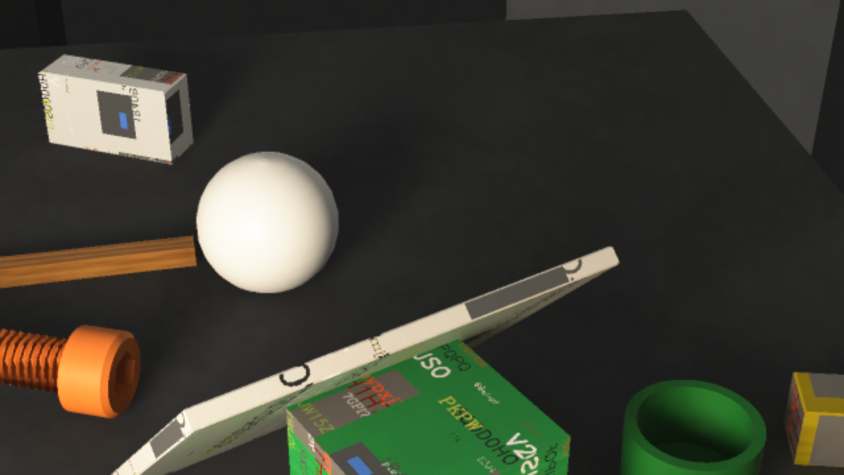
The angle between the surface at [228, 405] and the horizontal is 43°.
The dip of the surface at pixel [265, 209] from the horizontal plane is 49°.
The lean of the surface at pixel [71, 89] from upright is 0°.
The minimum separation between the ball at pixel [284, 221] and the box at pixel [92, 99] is 8.5cm.
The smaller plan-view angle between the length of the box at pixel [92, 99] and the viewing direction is 72°.
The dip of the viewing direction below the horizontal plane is 32°.
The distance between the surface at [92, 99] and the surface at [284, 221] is 16.9cm.
